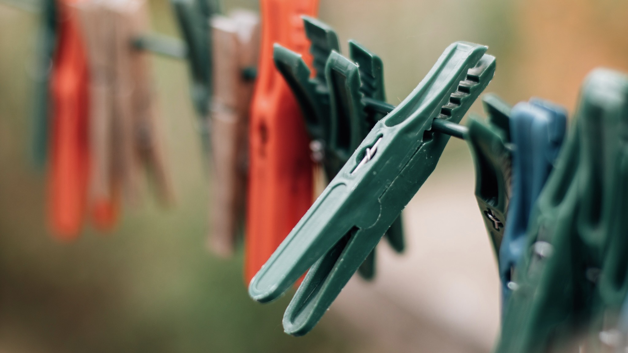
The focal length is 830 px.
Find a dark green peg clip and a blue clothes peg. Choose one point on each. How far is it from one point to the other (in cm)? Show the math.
Dark green peg clip: at (372, 190), depth: about 18.5 cm
Blue clothes peg: at (529, 174), depth: about 17.7 cm
Offset across the image: about 3.3 cm
Depth offset = 18.5 - 17.7 = 0.8 cm
Total distance = sqrt(offset across the image^2 + depth offset^2) = sqrt(3.3^2 + 0.8^2) = 3.4 cm
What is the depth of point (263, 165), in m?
0.251
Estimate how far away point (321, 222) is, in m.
0.183
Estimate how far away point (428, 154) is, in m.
0.192
